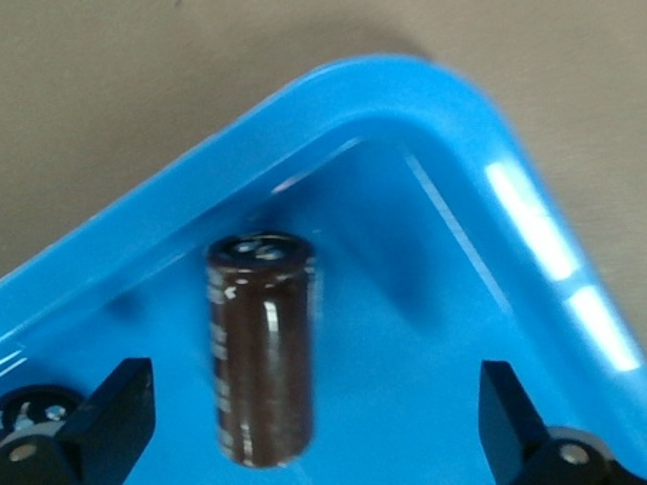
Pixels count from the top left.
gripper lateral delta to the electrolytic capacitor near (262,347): Left: 1.3 centimetres.
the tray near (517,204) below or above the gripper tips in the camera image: Above.
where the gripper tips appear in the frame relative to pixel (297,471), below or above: Above.
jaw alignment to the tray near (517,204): Right: 5.0 centimetres; up: 6.0 centimetres.
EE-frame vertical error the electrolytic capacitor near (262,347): Up: 2.1 centimetres.
